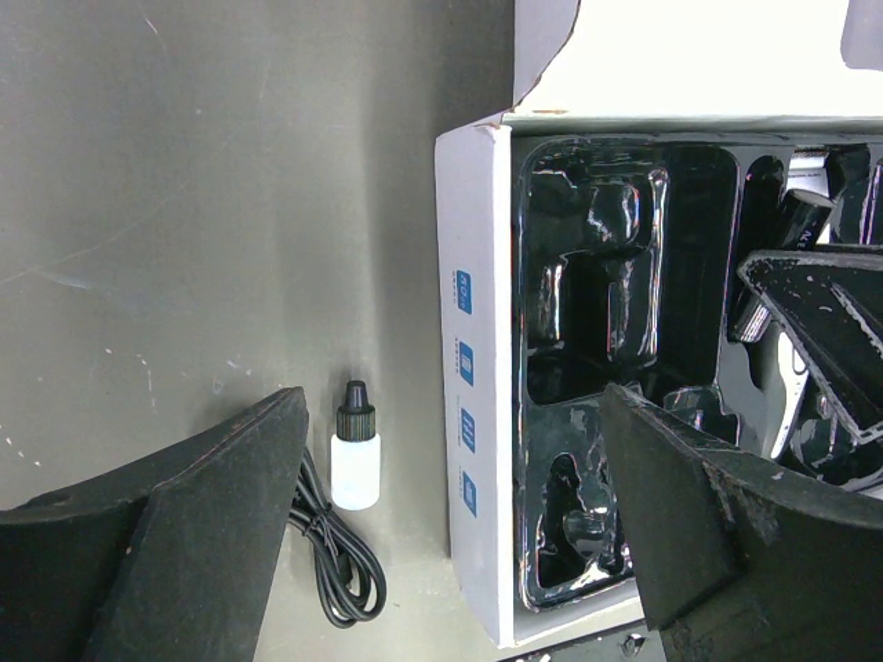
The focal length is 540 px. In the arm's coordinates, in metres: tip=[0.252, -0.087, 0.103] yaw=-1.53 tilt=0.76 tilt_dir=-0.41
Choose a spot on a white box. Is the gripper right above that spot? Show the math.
White box: at (636, 65)
Where the gripper would land: (374, 338)
Offset right in the image ~ 0.073 m
Offset up in the image ~ 0.098 m
Image right, in the arm's axes = (cos(yaw), sin(yaw)) = (cos(-1.53), sin(-1.53)) = (0.041, -0.999)
Image up, in the arm's axes = (-sin(yaw), cos(yaw)) = (0.999, 0.041)
Move = offset right * image right + offset up * image up = 0.073 * (0.041, -0.999) + 0.098 * (0.999, 0.041) = (0.101, -0.069) m
Goal = tip + move = (0.252, -0.087) + (0.101, -0.069) = (0.353, -0.156) m
Distance to move = sqrt(0.101**2 + (-0.069)**2) = 0.122 m
Lined up (within 0.02 m)? 0.122 >= 0.02, so no
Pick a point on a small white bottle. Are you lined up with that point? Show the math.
Small white bottle: at (356, 440)
Where the gripper would land: (374, 338)
Offset right in the image ~ -0.013 m
Offset up in the image ~ -0.040 m
Image right, in the arm's axes = (cos(yaw), sin(yaw)) = (cos(-1.53), sin(-1.53)) = (0.041, -0.999)
Image up, in the arm's axes = (-sin(yaw), cos(yaw)) = (0.999, 0.041)
Move = offset right * image right + offset up * image up = -0.013 * (0.041, -0.999) + (-0.040) * (0.999, 0.041) = (-0.040, 0.011) m
Goal = tip + move = (0.252, -0.087) + (-0.040, 0.011) = (0.212, -0.076) m
Distance to move = sqrt((-0.040)**2 + 0.011**2) = 0.041 m
Lined up (within 0.02 m)? 0.041 >= 0.02, so no
